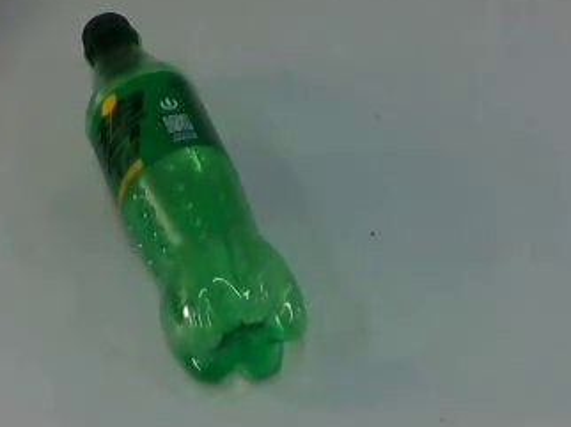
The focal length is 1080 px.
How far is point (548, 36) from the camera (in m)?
0.615
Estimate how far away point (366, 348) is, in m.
0.480
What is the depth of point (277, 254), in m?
0.473
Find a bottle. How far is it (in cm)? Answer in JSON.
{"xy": [231, 293], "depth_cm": 44.9}
